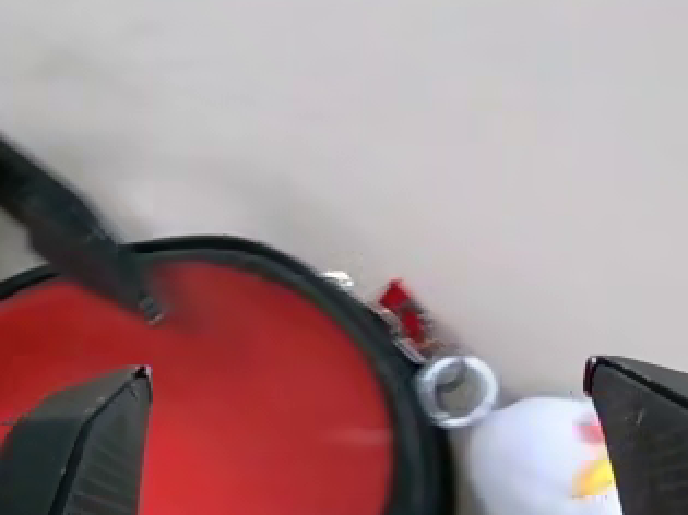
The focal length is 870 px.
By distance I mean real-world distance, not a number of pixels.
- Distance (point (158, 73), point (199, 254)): 0.136 m
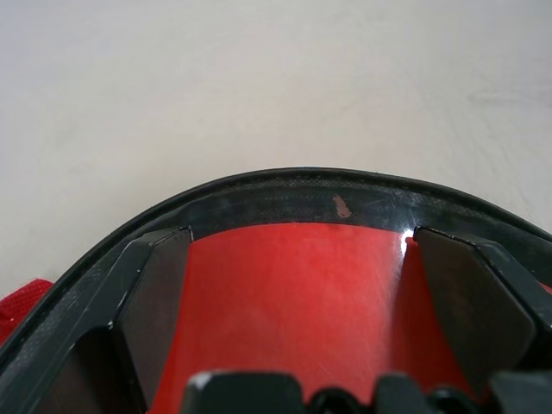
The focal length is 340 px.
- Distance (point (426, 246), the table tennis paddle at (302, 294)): 0.039 m
